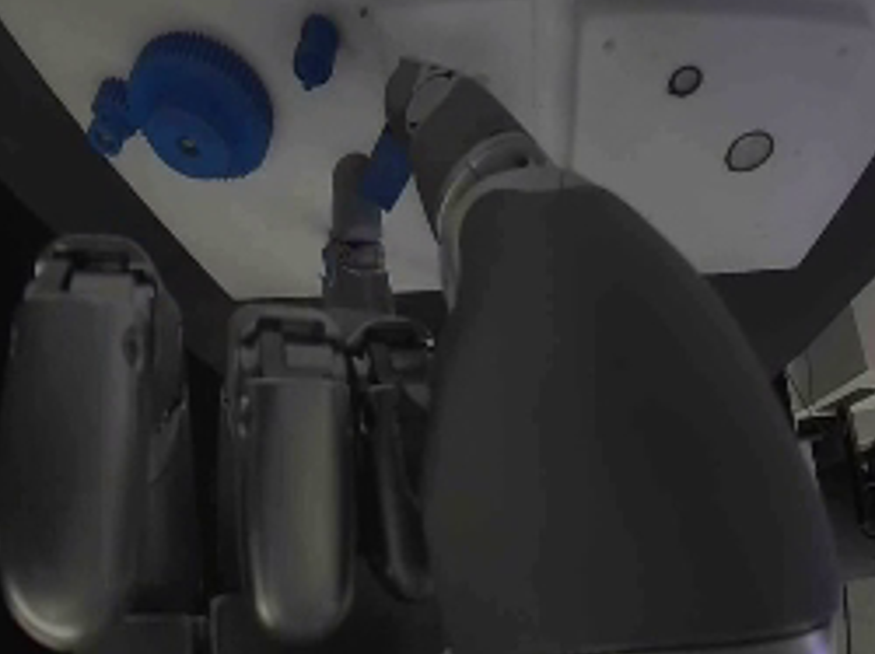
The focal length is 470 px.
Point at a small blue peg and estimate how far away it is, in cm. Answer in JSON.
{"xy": [320, 47], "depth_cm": 14.6}
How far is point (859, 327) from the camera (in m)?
1.029
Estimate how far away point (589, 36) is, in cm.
14.4
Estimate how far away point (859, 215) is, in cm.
21.6
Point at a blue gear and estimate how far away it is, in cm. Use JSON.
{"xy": [183, 103], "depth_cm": 15.5}
